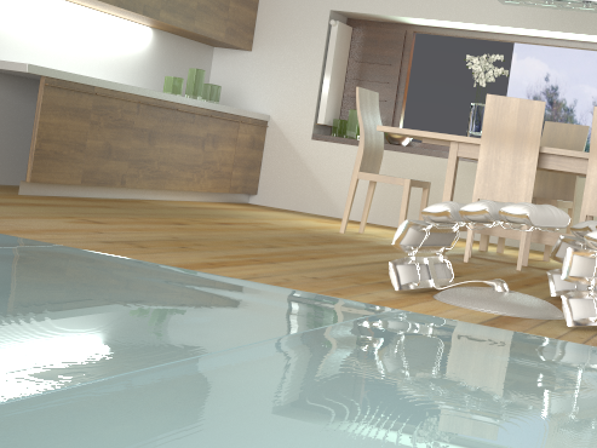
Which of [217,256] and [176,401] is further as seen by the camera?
[217,256]

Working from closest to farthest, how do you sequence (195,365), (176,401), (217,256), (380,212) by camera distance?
(176,401)
(195,365)
(217,256)
(380,212)

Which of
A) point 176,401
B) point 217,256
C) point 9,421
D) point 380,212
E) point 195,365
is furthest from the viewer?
point 380,212

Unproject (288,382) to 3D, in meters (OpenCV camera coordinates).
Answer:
(-0.02, 0.34, 2.39)

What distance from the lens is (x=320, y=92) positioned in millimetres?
9412

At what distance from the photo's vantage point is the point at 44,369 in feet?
7.27

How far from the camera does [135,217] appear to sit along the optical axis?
20.8 feet

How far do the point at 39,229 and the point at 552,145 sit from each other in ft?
14.1

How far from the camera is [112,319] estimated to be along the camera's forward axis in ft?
9.48

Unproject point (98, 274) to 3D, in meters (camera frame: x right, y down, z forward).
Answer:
(-0.67, 0.17, 3.72)

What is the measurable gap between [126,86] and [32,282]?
171 inches

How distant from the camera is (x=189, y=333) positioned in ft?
9.27

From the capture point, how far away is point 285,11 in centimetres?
950

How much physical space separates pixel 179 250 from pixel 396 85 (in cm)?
499

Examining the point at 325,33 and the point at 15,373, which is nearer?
the point at 15,373

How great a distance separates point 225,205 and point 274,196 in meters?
0.80

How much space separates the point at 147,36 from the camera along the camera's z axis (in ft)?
28.9

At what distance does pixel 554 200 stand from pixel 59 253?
13.9 ft

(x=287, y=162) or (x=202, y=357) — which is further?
(x=287, y=162)

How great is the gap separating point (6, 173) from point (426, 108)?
12.1 ft

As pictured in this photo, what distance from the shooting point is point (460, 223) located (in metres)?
4.27

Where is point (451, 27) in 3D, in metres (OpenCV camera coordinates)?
(1.32, -1.71, 9.20)

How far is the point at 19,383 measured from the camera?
6.84 ft
